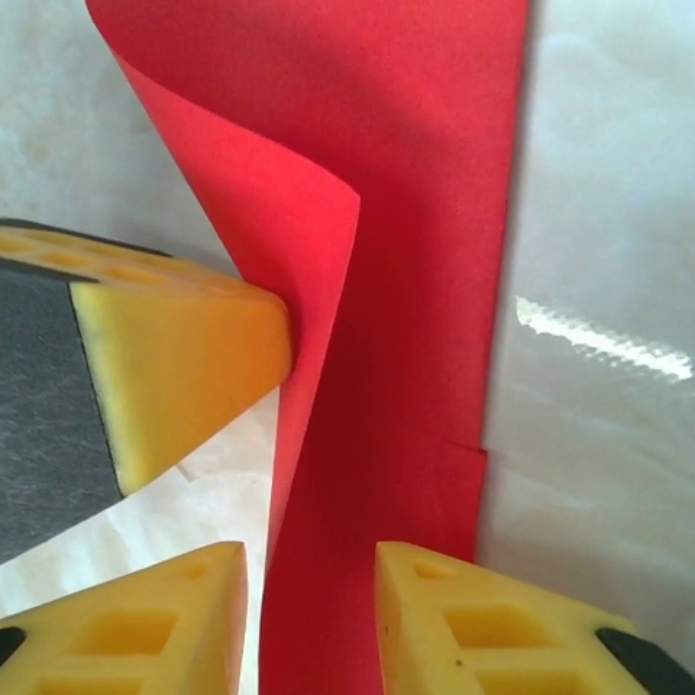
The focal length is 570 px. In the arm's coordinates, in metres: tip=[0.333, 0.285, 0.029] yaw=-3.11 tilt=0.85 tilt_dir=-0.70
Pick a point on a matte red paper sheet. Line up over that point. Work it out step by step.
Matte red paper sheet: pixel (339, 131)
Going straight down, the gripper lands at: (370, 547)
Gap right in the picture: about -0.003 m
Gap up in the picture: about 0.079 m
Picture right, in the arm's axes = (cos(yaw), sin(yaw)) = (cos(-3.11), sin(-3.11)) = (-1.000, -0.032)
Picture up, in the arm's axes = (-sin(yaw), cos(yaw)) = (0.032, -1.000)
Move = gap right * picture right + gap up * picture up = -0.003 * (-1.000, -0.032) + 0.079 * (0.032, -1.000) = (0.006, -0.079) m
Target = tip + move = (0.333, 0.285) + (0.006, -0.079) = (0.339, 0.206) m
Distance to move = sqrt(0.006^2 + (-0.079)^2) = 0.079 m
Lined up to begin with (within 0.02 m)? 0.079 >= 0.02, so no
